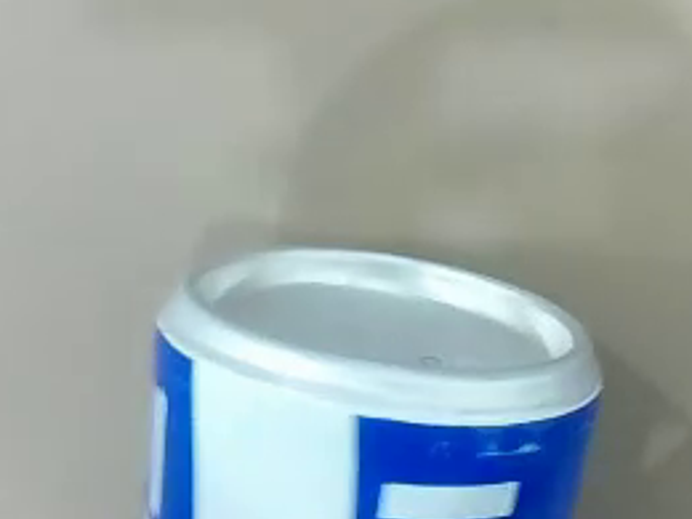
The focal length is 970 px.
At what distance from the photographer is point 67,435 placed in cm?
14.7

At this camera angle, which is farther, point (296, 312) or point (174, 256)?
point (174, 256)

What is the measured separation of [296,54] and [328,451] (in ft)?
0.206

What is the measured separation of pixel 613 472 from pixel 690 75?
0.196 feet

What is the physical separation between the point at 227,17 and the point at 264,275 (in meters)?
0.040

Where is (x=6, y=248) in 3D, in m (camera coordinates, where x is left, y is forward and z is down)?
(0.051, 0.140, -0.002)

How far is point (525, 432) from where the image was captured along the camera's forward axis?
92 millimetres

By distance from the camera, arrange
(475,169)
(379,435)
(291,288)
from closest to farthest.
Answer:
(379,435), (291,288), (475,169)

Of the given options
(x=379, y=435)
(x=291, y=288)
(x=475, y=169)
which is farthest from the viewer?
(x=475, y=169)

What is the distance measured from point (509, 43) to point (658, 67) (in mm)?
21

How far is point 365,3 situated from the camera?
0.129 meters

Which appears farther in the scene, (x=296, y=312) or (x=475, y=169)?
(x=475, y=169)

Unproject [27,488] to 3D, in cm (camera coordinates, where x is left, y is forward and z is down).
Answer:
(5.2, 14.9, 3.7)

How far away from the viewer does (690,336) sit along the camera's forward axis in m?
0.136

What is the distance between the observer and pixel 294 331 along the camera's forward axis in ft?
0.319

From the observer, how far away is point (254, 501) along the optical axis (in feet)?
0.301

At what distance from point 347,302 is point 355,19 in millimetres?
43

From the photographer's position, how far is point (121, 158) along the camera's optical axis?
5.36 inches

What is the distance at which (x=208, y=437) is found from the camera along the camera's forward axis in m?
0.093

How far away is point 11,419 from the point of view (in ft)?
0.482

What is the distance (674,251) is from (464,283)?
39 millimetres

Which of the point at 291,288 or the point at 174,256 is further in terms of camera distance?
the point at 174,256

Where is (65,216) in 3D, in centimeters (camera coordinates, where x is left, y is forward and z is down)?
(4.1, 13.9, -0.7)
